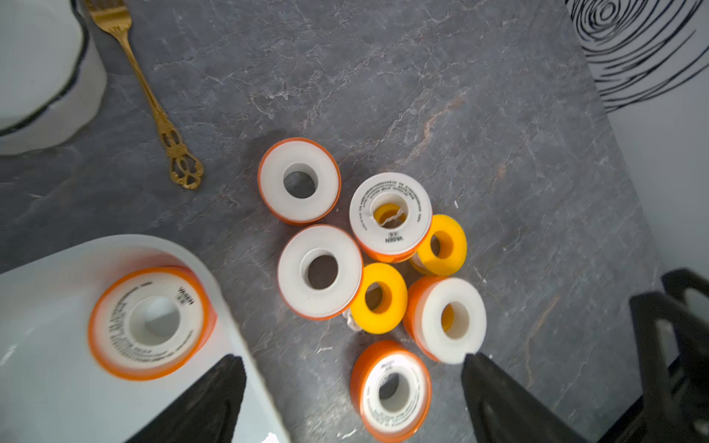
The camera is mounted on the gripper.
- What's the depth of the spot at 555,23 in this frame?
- 389 mm.
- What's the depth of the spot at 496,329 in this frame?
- 287 mm.
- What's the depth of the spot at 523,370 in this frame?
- 290 mm.
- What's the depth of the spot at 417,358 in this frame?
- 227 mm.
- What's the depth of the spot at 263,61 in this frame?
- 247 mm.
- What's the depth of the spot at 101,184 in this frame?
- 196 mm.
